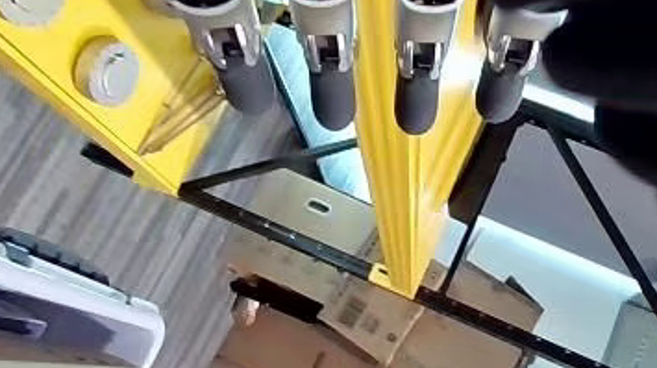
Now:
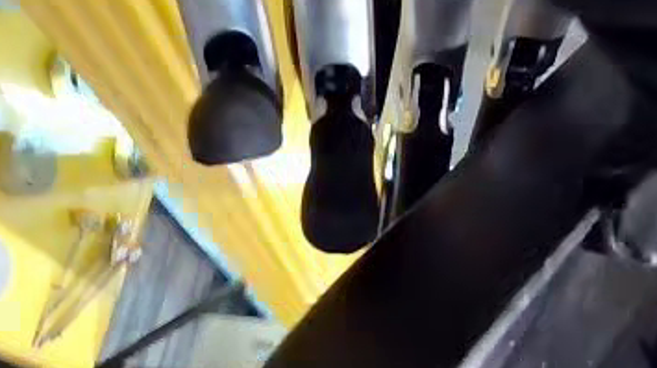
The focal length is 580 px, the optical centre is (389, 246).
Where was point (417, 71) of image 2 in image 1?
moved
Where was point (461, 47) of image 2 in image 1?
moved
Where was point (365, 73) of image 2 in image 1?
moved
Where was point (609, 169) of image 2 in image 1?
moved
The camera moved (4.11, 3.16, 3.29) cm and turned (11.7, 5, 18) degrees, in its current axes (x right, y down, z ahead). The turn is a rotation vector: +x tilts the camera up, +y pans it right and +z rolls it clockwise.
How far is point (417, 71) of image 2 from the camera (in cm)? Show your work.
Same point in image 1: it moved, so can't triangulate
Estimated depth ≈ 13.9 cm
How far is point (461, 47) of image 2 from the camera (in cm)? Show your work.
Same point in image 1: it moved, so can't triangulate
Estimated depth ≈ 13.7 cm
